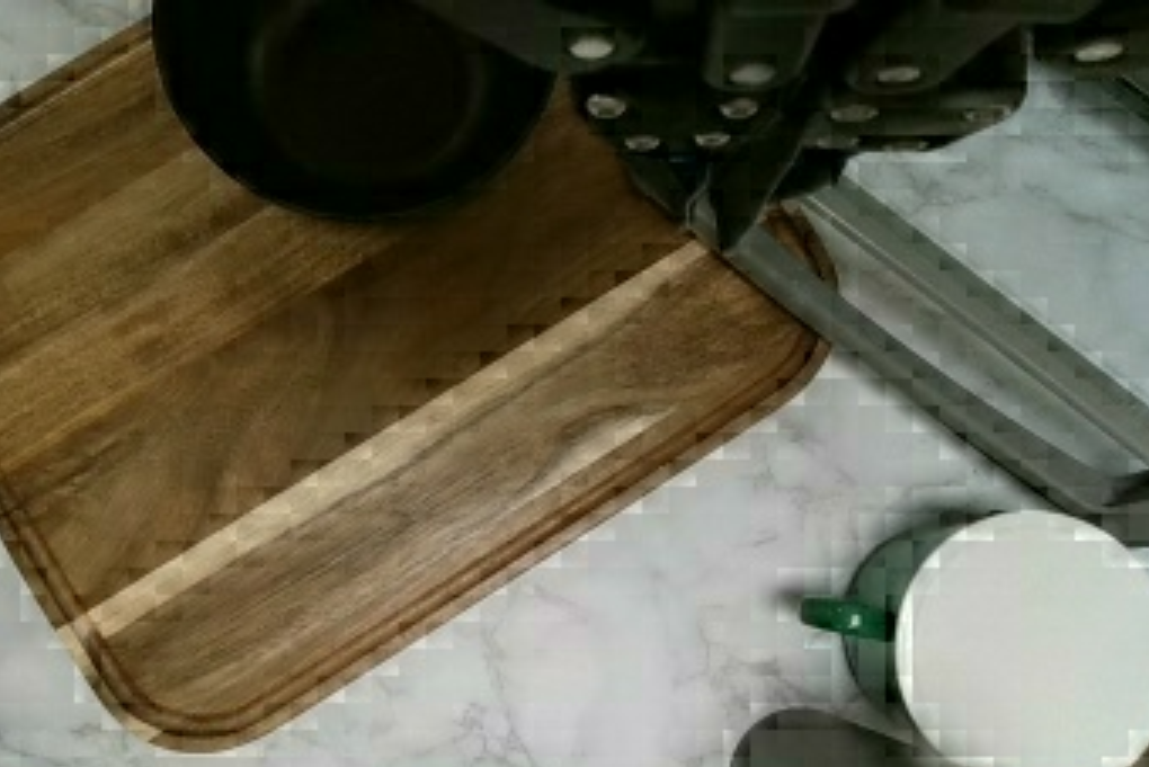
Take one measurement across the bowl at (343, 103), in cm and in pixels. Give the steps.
True size ≈ 15.0 cm
Edges: (177, 109), (539, 109)
Size in the image = 539 − 177 = 362 px
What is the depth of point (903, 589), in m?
0.413
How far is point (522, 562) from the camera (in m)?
0.482
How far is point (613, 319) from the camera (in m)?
0.493
